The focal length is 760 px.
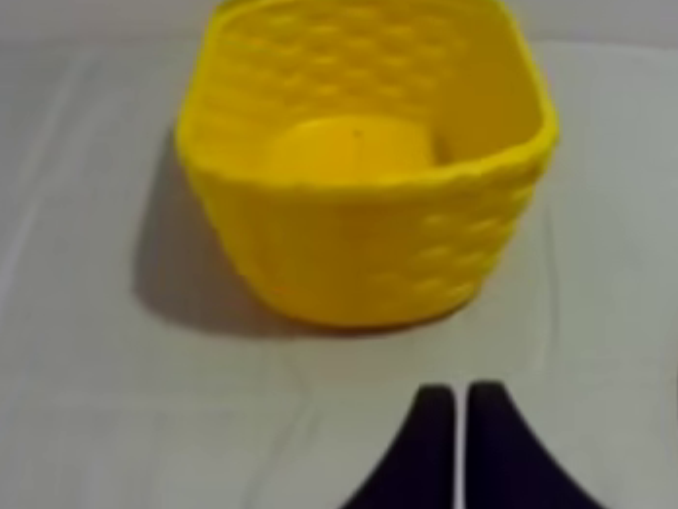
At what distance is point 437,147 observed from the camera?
534mm

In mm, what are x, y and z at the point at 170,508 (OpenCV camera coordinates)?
(-84, 120, 342)

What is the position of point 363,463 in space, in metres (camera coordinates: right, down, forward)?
(0.011, 0.102, 0.359)

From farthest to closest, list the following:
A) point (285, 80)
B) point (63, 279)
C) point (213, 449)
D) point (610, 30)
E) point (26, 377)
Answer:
point (610, 30), point (285, 80), point (63, 279), point (26, 377), point (213, 449)

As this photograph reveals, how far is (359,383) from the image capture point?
0.397m

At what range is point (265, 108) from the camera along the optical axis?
51.9cm

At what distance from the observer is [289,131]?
54.1 cm

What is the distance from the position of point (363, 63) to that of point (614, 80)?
258 mm

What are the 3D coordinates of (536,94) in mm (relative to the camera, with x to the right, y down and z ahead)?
(104, -86, 387)

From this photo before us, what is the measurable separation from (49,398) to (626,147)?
1.489ft

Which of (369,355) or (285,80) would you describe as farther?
(285,80)

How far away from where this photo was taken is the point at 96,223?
0.504 m

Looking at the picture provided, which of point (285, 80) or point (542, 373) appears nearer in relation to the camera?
point (542, 373)

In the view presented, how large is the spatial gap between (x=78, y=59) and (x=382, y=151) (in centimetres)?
34.7

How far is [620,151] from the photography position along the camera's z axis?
0.555 meters

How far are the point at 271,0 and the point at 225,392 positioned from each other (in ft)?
0.842

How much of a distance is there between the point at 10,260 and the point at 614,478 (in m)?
0.400

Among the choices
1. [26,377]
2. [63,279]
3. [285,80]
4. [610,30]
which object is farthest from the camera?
[610,30]

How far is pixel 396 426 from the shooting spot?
37.3 cm

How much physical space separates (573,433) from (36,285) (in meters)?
0.339

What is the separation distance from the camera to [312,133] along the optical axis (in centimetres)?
54.4

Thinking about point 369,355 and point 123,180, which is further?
point 123,180

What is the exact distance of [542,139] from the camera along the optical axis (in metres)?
0.357
